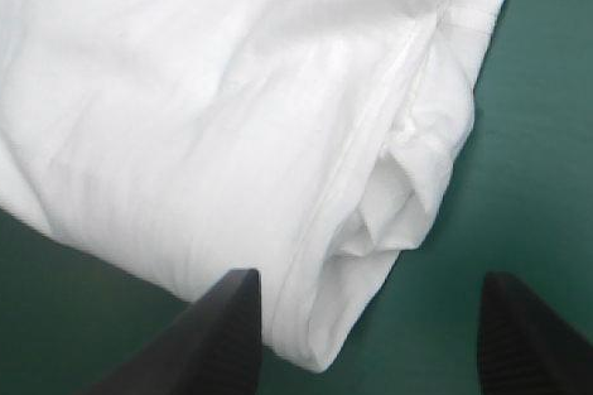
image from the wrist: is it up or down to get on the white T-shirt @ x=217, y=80 Move the hand up.
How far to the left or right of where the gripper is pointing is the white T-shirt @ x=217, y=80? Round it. Probably 6 centimeters to the left.
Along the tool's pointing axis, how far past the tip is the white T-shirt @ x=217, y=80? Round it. Something like 14 centimeters.
